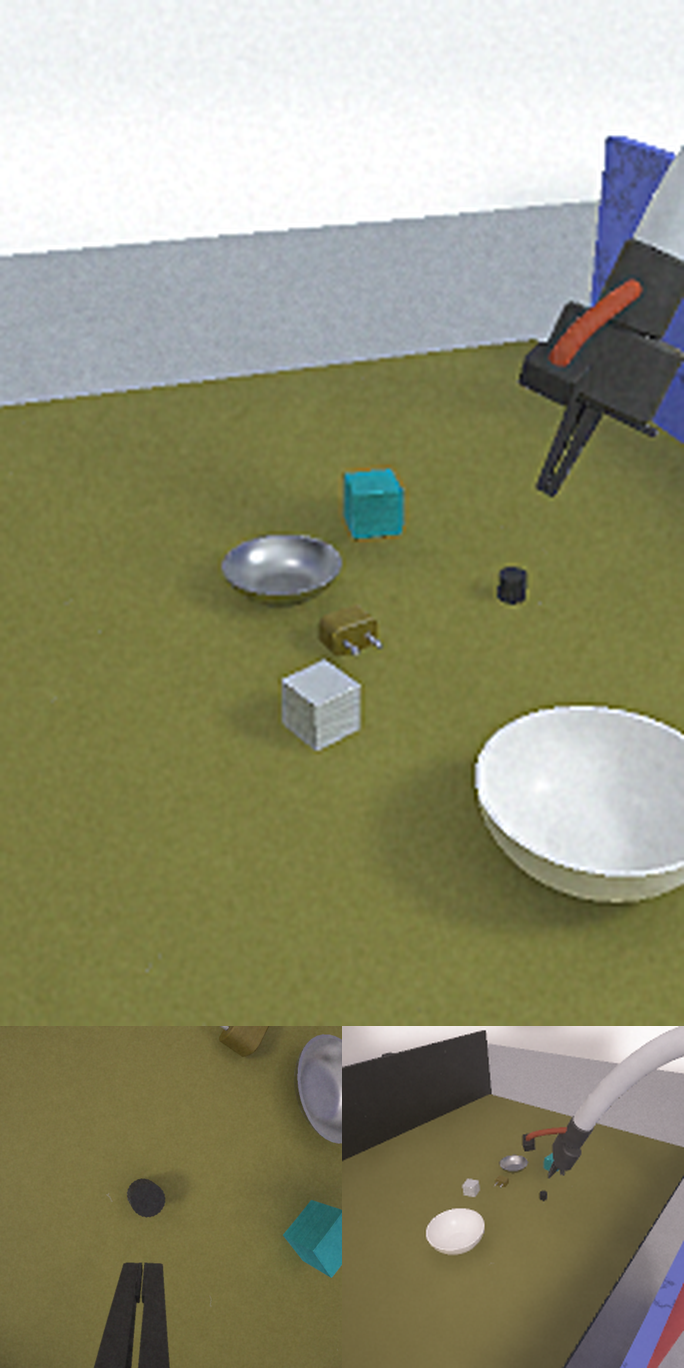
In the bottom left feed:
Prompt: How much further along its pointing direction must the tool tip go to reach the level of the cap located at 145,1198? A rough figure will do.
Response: Estimated 7 centimetres.

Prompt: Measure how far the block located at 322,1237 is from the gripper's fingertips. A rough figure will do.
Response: 16 centimetres, roughly.

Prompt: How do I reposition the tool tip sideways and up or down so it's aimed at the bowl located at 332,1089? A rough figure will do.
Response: Move the gripper 16 centimetres right and 5 centimetres up.

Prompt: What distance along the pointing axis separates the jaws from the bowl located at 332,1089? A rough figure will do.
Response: About 16 centimetres.

